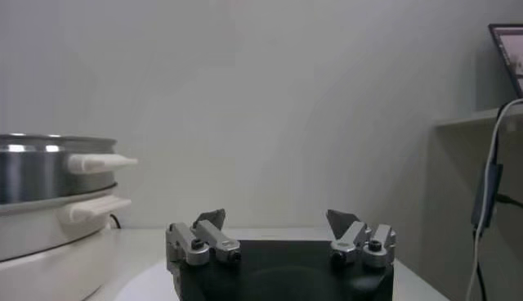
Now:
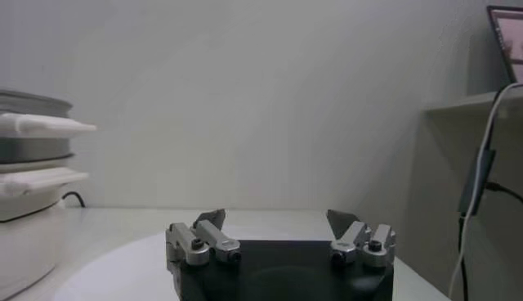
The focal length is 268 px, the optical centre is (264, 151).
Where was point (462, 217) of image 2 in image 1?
[475, 230]
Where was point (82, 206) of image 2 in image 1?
[118, 227]
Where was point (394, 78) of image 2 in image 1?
[402, 97]
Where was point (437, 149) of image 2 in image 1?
[450, 162]
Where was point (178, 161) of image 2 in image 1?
[202, 184]
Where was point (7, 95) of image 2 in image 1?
[75, 140]
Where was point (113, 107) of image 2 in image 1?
[144, 137]
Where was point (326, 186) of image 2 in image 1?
[342, 202]
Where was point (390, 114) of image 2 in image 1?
[400, 131]
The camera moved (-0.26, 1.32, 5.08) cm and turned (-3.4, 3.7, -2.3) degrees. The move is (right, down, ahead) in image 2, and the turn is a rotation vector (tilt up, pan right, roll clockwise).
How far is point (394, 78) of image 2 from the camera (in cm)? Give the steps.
In image 1: (402, 97)
Lens distortion: small
Without the rotation = (402, 97) rotated by (3.4, -3.7, 2.3) degrees = (385, 87)
Parallax in x = 385 - 394 = -9 px, too small to triangulate
Depth by eye ≈ 71.0 cm
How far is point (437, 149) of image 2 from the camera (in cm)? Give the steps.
In image 1: (450, 162)
Lens distortion: small
Without the rotation = (450, 162) rotated by (3.4, -3.7, 2.3) degrees = (425, 153)
Parallax in x = 425 - 437 = -12 px
Pixels from centre = 425 - 264 = 161 px
Depth = (focal length · move right - pixels from centre · move ahead) / parallax = (268 · (-0.26) - 161 · 5.08) / (-12) = (-69.68 - 817.88) / (-12) = -887.56 / (-12) = 74.0 cm
